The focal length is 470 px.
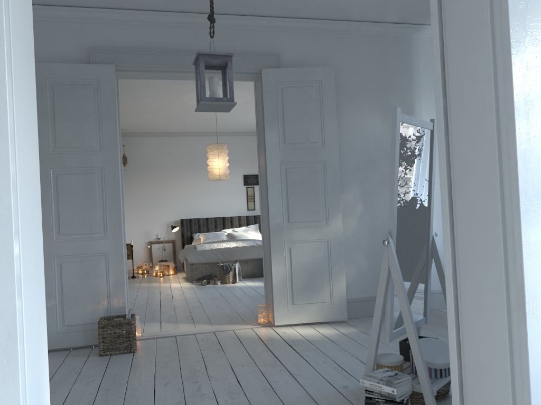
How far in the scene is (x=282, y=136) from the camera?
4257mm

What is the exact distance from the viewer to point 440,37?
1.63 meters

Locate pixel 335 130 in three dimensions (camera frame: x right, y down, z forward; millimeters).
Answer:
(597, -739, 4287)

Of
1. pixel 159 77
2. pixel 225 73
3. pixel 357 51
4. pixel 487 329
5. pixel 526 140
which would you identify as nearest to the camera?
pixel 526 140

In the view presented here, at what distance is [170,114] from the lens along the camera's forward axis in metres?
7.91

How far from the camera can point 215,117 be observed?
27.3 ft

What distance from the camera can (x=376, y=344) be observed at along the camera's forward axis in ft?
7.54

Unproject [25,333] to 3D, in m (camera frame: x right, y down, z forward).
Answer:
(-0.56, 0.28, 1.07)

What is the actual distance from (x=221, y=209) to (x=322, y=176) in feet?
18.8

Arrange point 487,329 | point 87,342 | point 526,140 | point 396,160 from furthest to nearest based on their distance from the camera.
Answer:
point 87,342, point 396,160, point 487,329, point 526,140

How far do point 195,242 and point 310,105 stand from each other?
17.6 ft

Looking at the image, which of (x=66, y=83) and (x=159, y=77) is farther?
(x=159, y=77)

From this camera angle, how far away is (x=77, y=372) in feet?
10.6

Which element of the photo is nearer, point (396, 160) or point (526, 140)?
point (526, 140)

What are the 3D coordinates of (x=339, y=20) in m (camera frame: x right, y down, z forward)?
(0.65, -1.79, 4.40)

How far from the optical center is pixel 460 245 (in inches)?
61.4

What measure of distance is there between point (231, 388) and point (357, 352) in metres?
1.04

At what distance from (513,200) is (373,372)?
3.99ft

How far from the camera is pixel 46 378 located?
1242 millimetres

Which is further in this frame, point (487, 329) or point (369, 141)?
point (369, 141)

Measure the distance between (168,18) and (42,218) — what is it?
6.54 feet

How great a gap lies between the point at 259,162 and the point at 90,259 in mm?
1774

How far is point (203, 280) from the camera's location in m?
7.73
